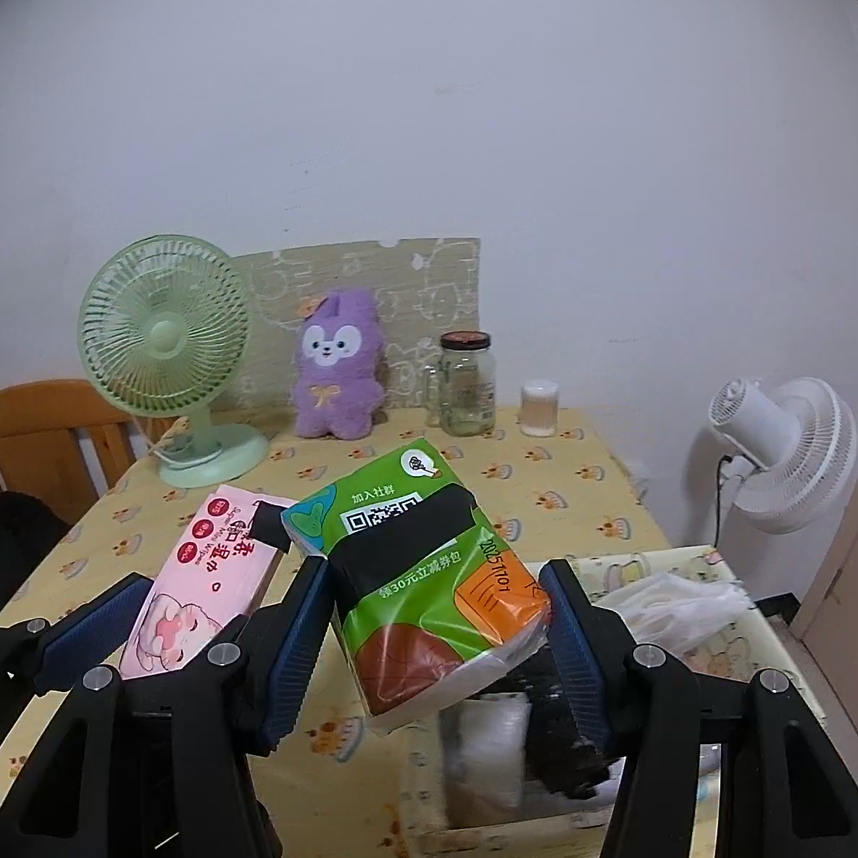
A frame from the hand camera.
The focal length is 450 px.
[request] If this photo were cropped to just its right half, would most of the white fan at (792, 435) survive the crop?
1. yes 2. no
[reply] 1
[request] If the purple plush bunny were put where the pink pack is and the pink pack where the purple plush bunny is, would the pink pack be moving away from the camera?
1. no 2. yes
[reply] 2
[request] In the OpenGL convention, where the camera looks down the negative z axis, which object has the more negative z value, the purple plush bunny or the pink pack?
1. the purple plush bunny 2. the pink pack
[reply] 1
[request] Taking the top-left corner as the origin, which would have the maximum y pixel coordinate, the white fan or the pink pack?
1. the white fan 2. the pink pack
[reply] 2
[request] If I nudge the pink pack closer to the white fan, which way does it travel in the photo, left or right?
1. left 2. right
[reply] 2
